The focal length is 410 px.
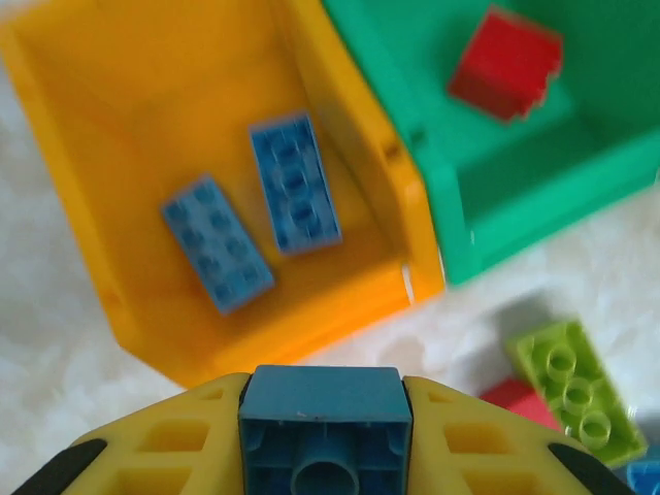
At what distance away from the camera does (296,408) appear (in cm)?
7.2

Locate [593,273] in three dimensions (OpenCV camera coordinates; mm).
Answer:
(140, 12, 207)

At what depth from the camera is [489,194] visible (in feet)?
0.692

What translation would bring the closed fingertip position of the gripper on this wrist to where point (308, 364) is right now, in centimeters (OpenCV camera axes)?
(-0.8, 2.5, 12.0)

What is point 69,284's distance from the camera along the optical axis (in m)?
0.228

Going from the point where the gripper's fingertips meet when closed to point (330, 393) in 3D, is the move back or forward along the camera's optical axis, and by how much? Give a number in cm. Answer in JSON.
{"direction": "back", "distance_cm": 1.7}

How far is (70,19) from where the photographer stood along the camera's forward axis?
0.541 feet

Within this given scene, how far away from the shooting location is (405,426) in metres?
0.071

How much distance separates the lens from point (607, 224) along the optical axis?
20.9 centimetres

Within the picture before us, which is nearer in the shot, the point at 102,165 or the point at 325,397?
the point at 325,397

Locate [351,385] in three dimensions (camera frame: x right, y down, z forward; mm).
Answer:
(5, 26, 80)

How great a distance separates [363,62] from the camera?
144mm

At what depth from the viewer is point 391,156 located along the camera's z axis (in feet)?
0.463

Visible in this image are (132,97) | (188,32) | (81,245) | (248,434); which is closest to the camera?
(248,434)

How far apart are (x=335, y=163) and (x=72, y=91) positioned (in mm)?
128

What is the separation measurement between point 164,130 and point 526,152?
19.9 centimetres

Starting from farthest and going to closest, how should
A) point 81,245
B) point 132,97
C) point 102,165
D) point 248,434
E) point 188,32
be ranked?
point 132,97 > point 188,32 > point 102,165 > point 81,245 > point 248,434

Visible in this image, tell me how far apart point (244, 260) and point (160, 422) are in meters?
0.134

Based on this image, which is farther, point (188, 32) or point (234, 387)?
point (188, 32)

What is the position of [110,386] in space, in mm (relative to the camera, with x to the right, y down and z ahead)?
(-117, 74, 221)

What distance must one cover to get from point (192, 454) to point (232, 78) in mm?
215

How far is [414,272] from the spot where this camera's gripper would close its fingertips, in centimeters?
8.7

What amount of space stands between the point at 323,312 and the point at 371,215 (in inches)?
2.59

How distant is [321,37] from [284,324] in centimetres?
11.4

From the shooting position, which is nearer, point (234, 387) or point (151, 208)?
point (234, 387)

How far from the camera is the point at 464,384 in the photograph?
207 millimetres

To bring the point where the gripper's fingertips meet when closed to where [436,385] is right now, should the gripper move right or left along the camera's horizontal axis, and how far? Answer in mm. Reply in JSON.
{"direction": "right", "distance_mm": 23}
